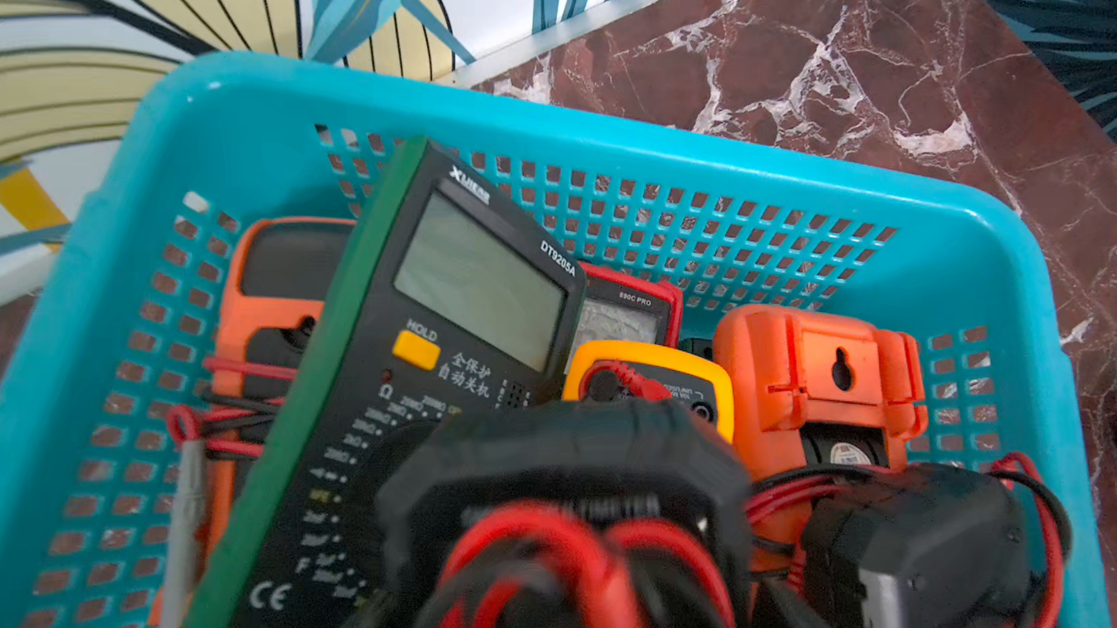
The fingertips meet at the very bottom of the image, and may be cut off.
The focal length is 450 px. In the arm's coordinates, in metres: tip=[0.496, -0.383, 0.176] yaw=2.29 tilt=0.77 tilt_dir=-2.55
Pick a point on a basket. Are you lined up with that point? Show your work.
Basket: at (255, 137)
Spot straight below the gripper: (547, 538)
Gap right in the picture ≈ -0.125 m
Gap up in the picture ≈ 0.150 m
Picture right, in the arm's axes = (cos(yaw), sin(yaw)) = (cos(2.29), sin(2.29)) = (-0.659, 0.752)
Picture up, in the arm's axes = (-sin(yaw), cos(yaw)) = (-0.752, -0.659)
Move = gap right × picture right + gap up × picture up = -0.125 × (-0.659, 0.752) + 0.150 × (-0.752, -0.659) = (-0.030, -0.193) m
Goal = tip + move = (0.496, -0.383) + (-0.030, -0.193) = (0.466, -0.576) m
Distance to move = √((-0.030)² + (-0.193)²) = 0.195 m
Lined up (within 0.02 m)? 0.195 ≥ 0.02, so no
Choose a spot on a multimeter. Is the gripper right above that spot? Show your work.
Multimeter: at (446, 325)
Spot straight below the gripper: (547, 538)
Gap right in the picture ≈ -0.039 m
Gap up in the picture ≈ 0.069 m
Picture right, in the arm's axes = (cos(yaw), sin(yaw)) = (cos(2.29), sin(2.29)) = (-0.659, 0.752)
Picture up, in the arm's axes = (-sin(yaw), cos(yaw)) = (-0.752, -0.659)
Move = gap right × picture right + gap up × picture up = -0.039 × (-0.659, 0.752) + 0.069 × (-0.752, -0.659) = (-0.026, -0.075) m
Goal = tip + move = (0.496, -0.383) + (-0.026, -0.075) = (0.470, -0.458) m
Distance to move = √((-0.026)² + (-0.075)²) = 0.079 m
Lined up (within 0.02 m)? 0.079 ≥ 0.02, so no
